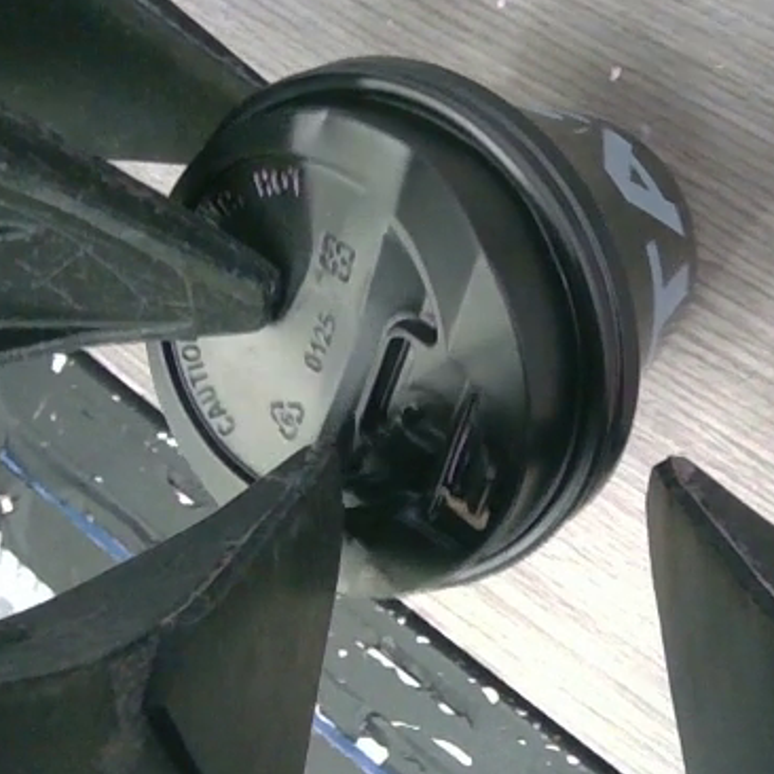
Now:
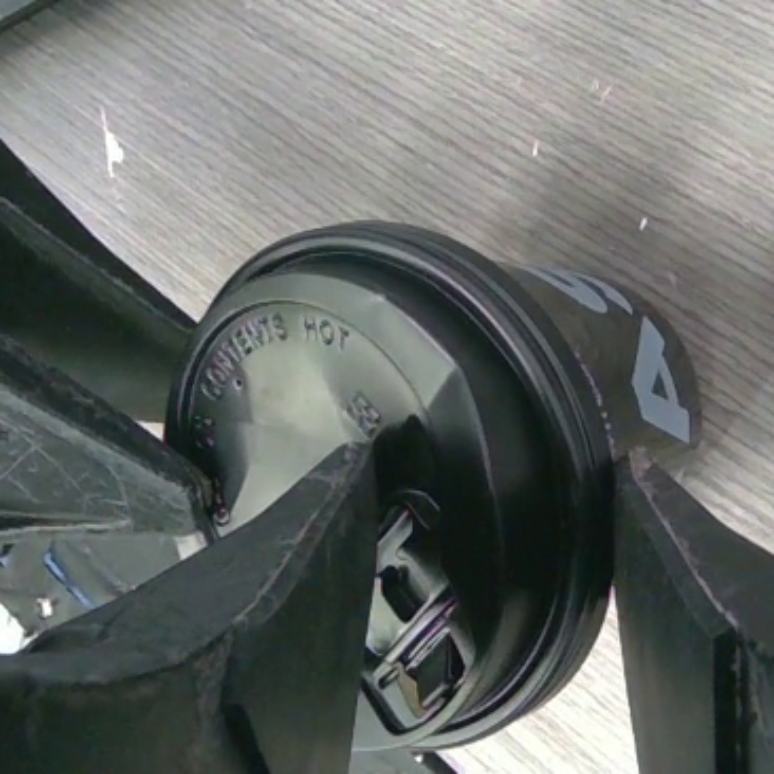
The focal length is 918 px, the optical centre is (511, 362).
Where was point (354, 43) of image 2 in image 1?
out of view
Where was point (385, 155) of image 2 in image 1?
[342, 14]
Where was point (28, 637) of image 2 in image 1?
out of view
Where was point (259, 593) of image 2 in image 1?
on the gripper
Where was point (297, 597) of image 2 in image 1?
on the gripper
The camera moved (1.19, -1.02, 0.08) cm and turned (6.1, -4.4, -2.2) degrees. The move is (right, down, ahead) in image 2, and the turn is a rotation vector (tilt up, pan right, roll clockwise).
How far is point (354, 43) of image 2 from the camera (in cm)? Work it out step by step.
Match in image 1: out of view, so can't triangulate
Depth ≈ 25.6 cm
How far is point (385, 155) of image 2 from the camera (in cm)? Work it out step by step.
Match in image 1: (342, 14)
Lens distortion: small
Without the rotation = (342, 14) rotated by (-6.1, 4.4, 2.2) degrees = (429, 120)
Shift in x = 429 - 385 = 44 px
Pixels from centre = 429 - 511 = -82 px
Depth = (focal length × move right - pixels from centre × move ahead) / shift = (918 × 1.19 - (-82) × 0.08) / 44 = (1092.42 - (-6.56)) / 44 = 1098.98 / 44 = 25.0 cm
